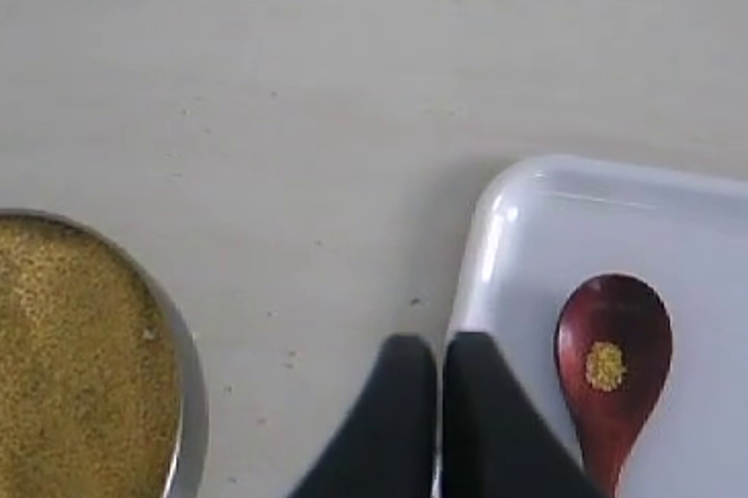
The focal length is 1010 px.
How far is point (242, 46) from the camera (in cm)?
45.3
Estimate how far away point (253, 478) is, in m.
0.37
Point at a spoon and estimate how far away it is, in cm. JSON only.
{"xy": [615, 328], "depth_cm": 36.9}
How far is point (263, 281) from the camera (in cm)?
40.2
